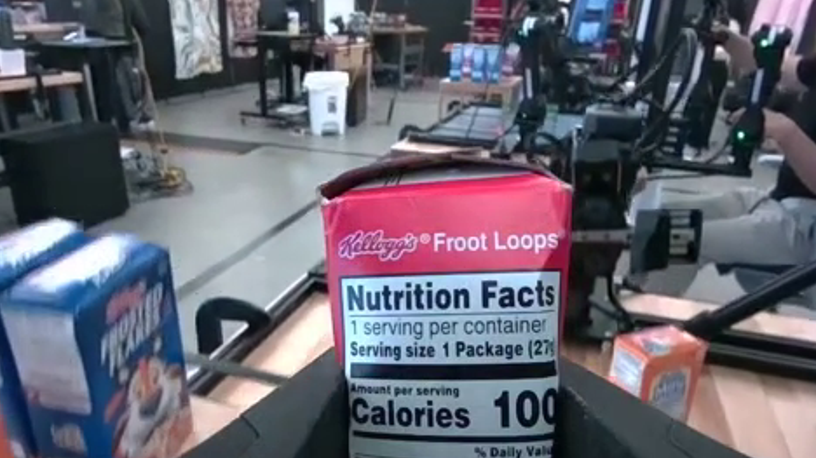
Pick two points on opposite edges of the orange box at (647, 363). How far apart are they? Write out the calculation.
Physical size ≈ 8.4 cm
Endpoints: (613, 352), (697, 380)
Size in the image = √((697 - 613)² + (380 - 352)²) = 89 px
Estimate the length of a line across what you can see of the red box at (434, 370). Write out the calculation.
Physical size ≈ 3.3 cm
Endpoints: (346, 371), (555, 369)
Size in the image = √((555 - 346)² + (371 - 369)²) = 209 px
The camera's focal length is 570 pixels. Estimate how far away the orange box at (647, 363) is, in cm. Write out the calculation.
Distance from the camera = focal length · physical size / size in the image = 570 · 8.4 / 89 = 53.8 cm
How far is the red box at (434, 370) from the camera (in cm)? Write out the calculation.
Distance from the camera = focal length · physical size / size in the image = 570 · 3.3 / 209 = 9.0 cm
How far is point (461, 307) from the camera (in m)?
0.088
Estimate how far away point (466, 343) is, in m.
0.088
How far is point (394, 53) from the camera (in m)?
6.452
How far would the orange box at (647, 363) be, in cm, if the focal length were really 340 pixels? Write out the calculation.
Distance from the camera = focal length · physical size / size in the image = 340 · 8.4 / 89 = 32.1 cm
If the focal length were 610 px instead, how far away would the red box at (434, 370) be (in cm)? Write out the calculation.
Distance from the camera = focal length · physical size / size in the image = 610 · 3.3 / 209 = 9.6 cm
